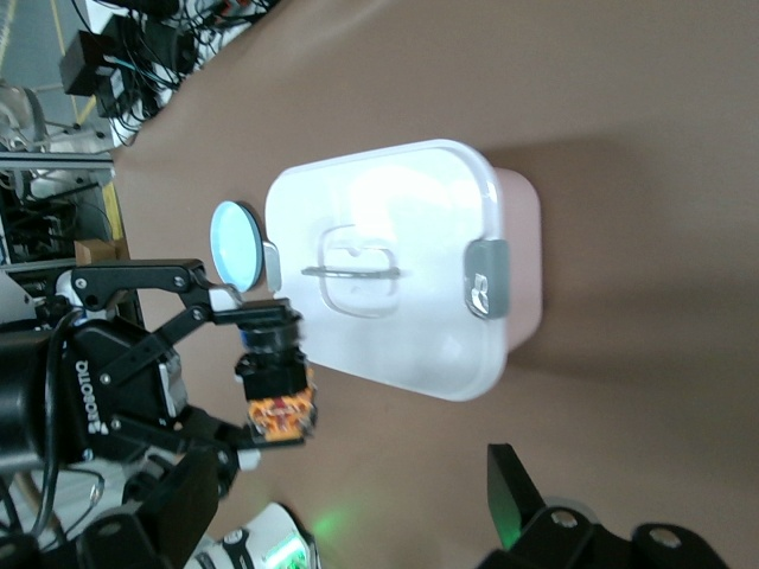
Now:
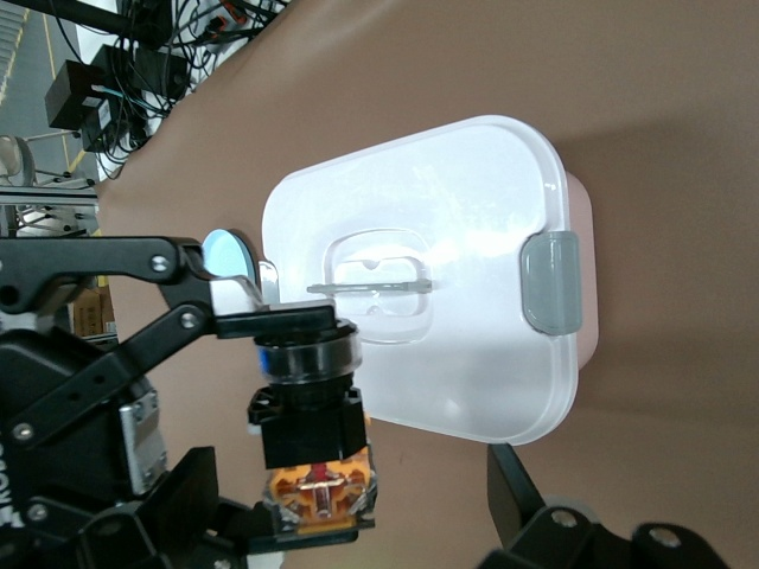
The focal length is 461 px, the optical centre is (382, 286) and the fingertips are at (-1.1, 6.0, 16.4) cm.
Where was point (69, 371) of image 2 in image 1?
[128, 344]
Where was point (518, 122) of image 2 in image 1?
[465, 148]
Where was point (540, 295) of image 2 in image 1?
[477, 289]
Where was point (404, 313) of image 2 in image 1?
[380, 294]
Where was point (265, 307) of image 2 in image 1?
[243, 306]
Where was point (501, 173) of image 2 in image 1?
[451, 189]
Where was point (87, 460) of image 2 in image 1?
[141, 395]
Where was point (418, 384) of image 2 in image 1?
[389, 351]
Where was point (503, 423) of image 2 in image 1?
[450, 383]
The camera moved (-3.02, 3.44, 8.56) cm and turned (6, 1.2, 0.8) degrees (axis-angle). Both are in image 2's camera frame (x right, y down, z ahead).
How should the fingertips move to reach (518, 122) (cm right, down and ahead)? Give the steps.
In image 1: (465, 148)
Lens distortion: small
Without the rotation = (465, 148) rotated by (-6, -1.2, -0.8) degrees = (452, 199)
Parallax in y = 199 − 122 = 77 px
Pixels from centre = 199 − 286 = -87 px
Depth = (focal length × move down − pixels from centre × move ahead) / parallax = (461 × 3.44 − (-87) × 8.56) / 77 = (1585.84 − (-744.72)) / 77 = 2330.56 / 77 = 30.3 cm
Right of the camera ≈ 9.1 cm
Down from the camera ≈ -10.9 cm
From the fingertips = (right, down, depth) − fingertips = (9.1, -10.9, 30.3) − (-1.1, 6.0, 16.4) = (10.2, -16.9, 13.9) cm
Is that point where the fingertips would close? no
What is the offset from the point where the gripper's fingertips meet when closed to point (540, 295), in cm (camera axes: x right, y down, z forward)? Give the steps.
In image 1: (477, 289)
Lens distortion: small
Without the rotation = (477, 289) rotated by (-6, -1.2, -0.8) degrees = (468, 336)
Parallax in x = 468 − 540 = -72 px
Pixels from centre = 468 − 382 = 86 px
Depth = (focal length × move right − pixels from centre × move ahead) / parallax = (461 × (-3.02) − 86 × 8.56) / (-72) = (-1392.22 − 736.16) / (-72) = -2128.38 / (-72) = 29.6 cm
Right of the camera = (x − centre x) × depth / focal length = (540 − 382) × 29.6 / 461 = 10.1 cm
Down from the camera = (y − centre y) × depth / focal length = (295 − 286) × 29.6 / 461 = 0.6 cm
From the fingertips = (right, down, depth) − fingertips = (10.1, 0.6, 29.6) − (-1.1, 6.0, 16.4) = (11.2, -5.4, 13.2) cm
Is that point where the fingertips would close? no
